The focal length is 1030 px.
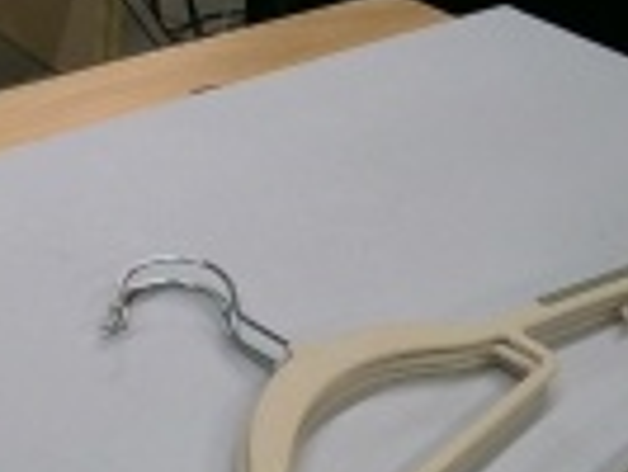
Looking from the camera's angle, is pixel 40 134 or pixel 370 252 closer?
pixel 370 252

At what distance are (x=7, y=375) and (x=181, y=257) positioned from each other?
0.356 ft

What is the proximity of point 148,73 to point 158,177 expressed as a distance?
0.522 ft

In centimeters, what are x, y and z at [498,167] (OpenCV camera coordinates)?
(9.5, -3.5, 57.6)

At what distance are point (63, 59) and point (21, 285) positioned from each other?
5.328 feet

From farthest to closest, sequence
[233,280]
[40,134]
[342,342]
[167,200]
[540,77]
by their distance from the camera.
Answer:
[540,77] → [40,134] → [167,200] → [233,280] → [342,342]

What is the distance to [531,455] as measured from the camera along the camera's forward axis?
0.391m

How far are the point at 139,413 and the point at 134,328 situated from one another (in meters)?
0.051

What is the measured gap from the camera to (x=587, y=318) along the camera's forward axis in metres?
0.466

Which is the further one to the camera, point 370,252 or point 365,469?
point 370,252

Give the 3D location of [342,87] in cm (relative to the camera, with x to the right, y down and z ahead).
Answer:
(1.4, -8.9, 63.9)

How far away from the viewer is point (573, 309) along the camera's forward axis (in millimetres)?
458

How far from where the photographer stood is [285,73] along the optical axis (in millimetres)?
646

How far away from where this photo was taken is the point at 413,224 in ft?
1.697

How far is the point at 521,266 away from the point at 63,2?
1.588 metres

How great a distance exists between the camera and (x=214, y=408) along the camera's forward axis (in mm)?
382

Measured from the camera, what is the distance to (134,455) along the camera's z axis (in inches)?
13.95

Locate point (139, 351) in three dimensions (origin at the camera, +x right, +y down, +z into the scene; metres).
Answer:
(-0.070, 0.046, 0.402)

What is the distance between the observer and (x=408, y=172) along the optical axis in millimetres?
559

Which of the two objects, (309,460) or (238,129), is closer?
(309,460)

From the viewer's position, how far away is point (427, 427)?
39.4 cm

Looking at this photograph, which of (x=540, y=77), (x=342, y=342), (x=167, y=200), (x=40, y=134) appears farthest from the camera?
(x=540, y=77)

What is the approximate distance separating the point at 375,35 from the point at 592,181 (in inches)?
8.99
